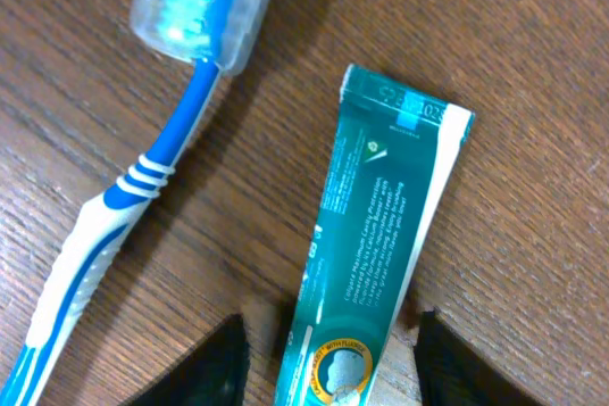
Query: Is pulling the blue-and-white toothbrush near (x=201, y=29) to the right in the photo a way to move it away from the green toothpaste tube near (x=403, y=131)?
[1] no
[2] yes
Result: [1] no
Query: If we keep only the pixel columns to the right of the green toothpaste tube near (x=403, y=131)'s center, is the blue-and-white toothbrush near (x=201, y=29)'s center kept?
[1] no
[2] yes
Result: [1] no
